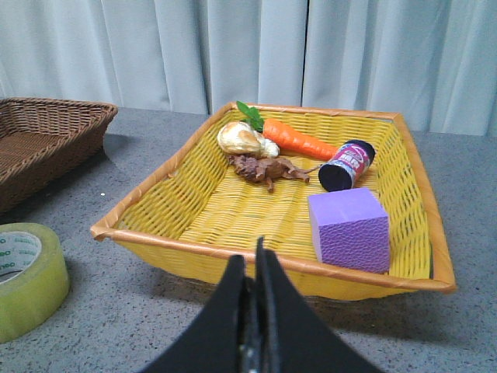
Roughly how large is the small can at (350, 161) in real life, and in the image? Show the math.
Physical size ≈ 8.8 cm
Opposite edges: (324, 188), (369, 143)
Apparent size = √((369 - 324)² + (188 - 143)²) = 64 px
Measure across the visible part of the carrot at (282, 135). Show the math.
Physical size ≈ 3.4 cm
Opposite edges: (278, 144), (287, 125)
Apparent size = √((287 - 278)² + (144 - 125)²) = 21 px
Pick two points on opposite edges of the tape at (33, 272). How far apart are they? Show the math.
Physical size ≈ 10.2 cm
Opposite edges: (34, 223), (34, 327)
Apparent size = 327 - 223 = 104 px
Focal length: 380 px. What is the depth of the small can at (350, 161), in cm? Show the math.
Distance = focal length × physical size / apparent size = 380 × 8.8 / 64 = 52.3 cm
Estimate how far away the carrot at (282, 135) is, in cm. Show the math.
Distance = focal length × physical size / apparent size = 380 × 3.4 / 21 = 61.5 cm
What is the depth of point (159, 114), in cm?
80.6
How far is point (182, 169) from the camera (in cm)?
47.6
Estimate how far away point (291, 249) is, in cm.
40.2
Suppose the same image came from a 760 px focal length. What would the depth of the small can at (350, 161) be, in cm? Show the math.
Distance = focal length × physical size / apparent size = 760 × 8.8 / 64 = 104.5 cm
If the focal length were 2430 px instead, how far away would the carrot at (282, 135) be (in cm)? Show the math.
Distance = focal length × physical size / apparent size = 2430 × 3.4 / 21 = 393.4 cm
